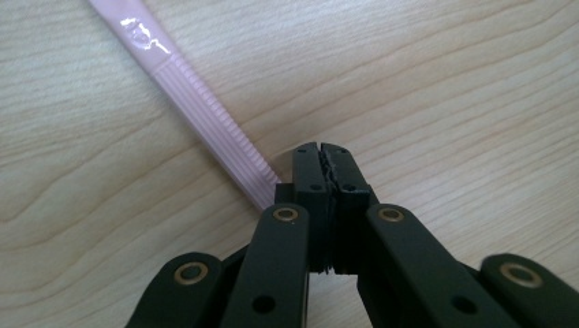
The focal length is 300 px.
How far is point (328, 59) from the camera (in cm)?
10.5
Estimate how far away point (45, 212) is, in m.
0.09
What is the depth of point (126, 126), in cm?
9.4
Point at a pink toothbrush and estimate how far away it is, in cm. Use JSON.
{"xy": [197, 108], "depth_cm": 9.4}
